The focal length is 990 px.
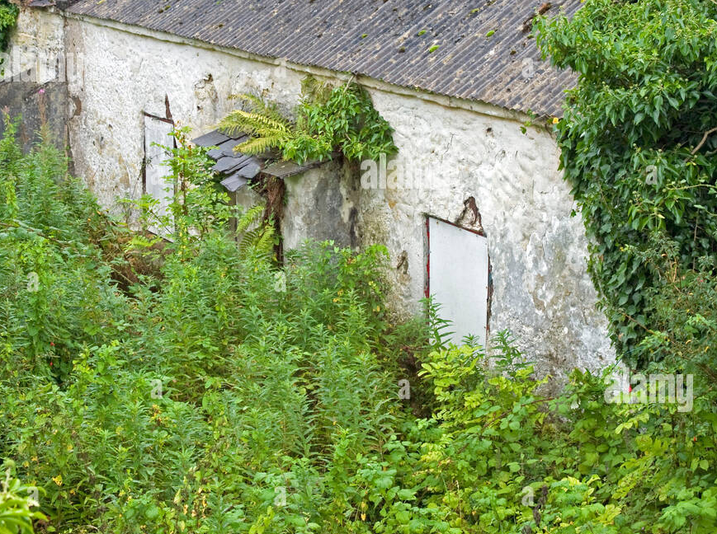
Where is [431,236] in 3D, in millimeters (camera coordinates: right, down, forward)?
(766, -314, 10254)

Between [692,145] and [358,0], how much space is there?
5552 millimetres

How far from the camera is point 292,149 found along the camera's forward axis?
1055cm

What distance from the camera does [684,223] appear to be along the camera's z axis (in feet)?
23.3

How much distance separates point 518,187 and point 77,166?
29.3 ft

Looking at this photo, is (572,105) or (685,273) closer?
(685,273)

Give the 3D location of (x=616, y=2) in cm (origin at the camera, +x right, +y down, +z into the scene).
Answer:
(232, -238, 866)

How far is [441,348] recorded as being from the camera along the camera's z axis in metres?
9.20

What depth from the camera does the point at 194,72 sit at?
13029 mm

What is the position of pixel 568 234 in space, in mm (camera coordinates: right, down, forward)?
(1848, -286, 8615)

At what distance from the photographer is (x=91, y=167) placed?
1542 centimetres

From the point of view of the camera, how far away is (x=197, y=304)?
941cm

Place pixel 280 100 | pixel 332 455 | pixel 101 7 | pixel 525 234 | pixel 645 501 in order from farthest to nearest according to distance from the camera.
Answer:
pixel 101 7 > pixel 280 100 > pixel 525 234 > pixel 332 455 > pixel 645 501

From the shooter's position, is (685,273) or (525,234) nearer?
(685,273)

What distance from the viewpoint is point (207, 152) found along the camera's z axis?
38.0 ft

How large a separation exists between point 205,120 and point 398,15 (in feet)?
10.6

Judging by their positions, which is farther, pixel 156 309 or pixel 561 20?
pixel 156 309

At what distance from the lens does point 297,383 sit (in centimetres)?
924

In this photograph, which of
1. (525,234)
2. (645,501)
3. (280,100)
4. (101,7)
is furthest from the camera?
(101,7)

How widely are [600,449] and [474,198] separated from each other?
3.05 metres

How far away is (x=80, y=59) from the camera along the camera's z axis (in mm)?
15054

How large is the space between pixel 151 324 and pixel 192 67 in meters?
5.18

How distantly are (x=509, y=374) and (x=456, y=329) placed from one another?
1383 millimetres
